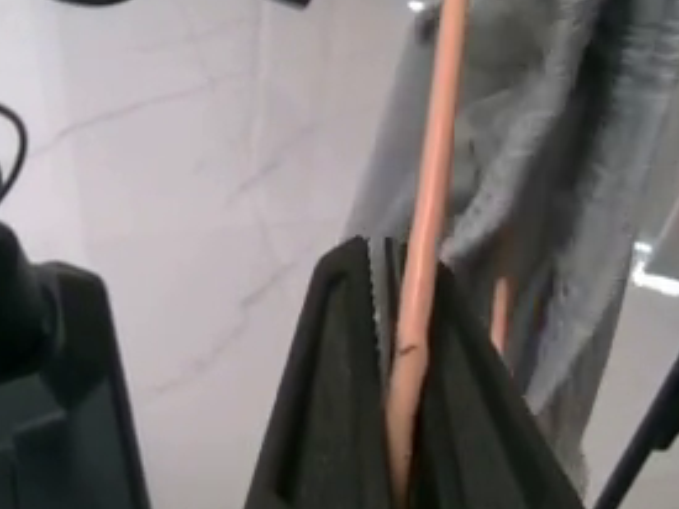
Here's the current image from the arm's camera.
Input: Give me the range from the camera to the point at (166, 300). Round it. Say it as you would aloud.
Output: One hundred fifty-seven centimetres.
Input: Could you estimate how far the point at (196, 322) is from the camera? Round it. Say it as you would aloud.
Output: One hundred fifty-four centimetres.
Input: Tell me the distance from the viewpoint to the point at (381, 43). Round it. Say it as you would aloud.
Output: Two hundred fifty-one centimetres.
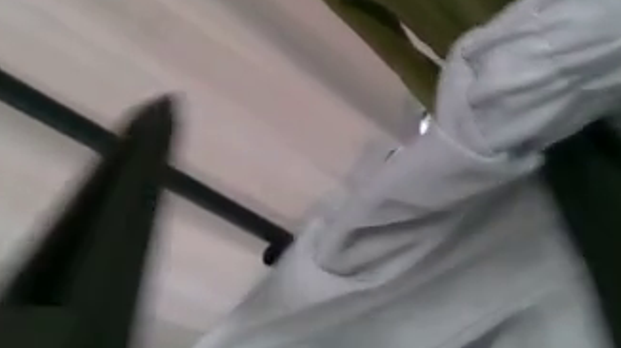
Input: Give me the range from the camera to the point at (120, 50). Round it. Say it as you would aloud.
Output: One hundred nineteen centimetres.
Input: Could you estimate how far the point at (197, 67) is from the camera? Round it. Say it as you would aloud.
Output: One hundred twenty-eight centimetres.
Input: Tell me the distance from the viewpoint to the point at (195, 128). Round it. Say it as you would aloud.
Output: One hundred thirty-seven centimetres.
